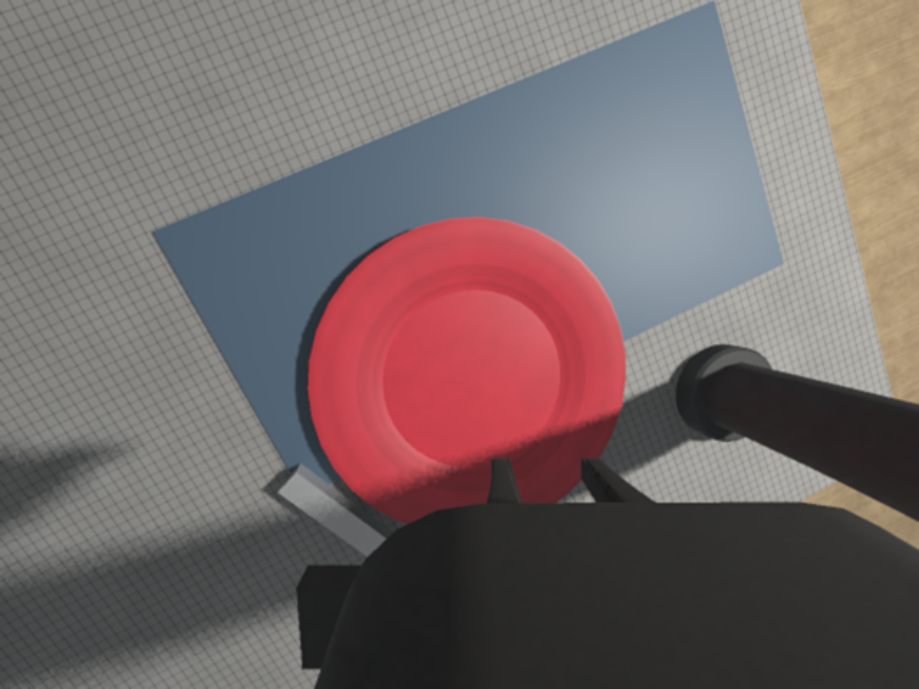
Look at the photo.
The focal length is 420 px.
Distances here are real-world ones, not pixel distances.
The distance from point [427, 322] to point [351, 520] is 17.4 centimeters.
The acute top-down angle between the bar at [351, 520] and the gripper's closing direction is 43°.
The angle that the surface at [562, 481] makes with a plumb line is 82°.
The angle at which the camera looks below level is 77°.
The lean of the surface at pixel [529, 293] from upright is 73°.
